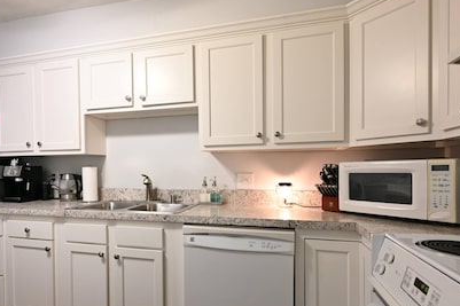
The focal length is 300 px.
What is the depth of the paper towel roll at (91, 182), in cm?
247.7
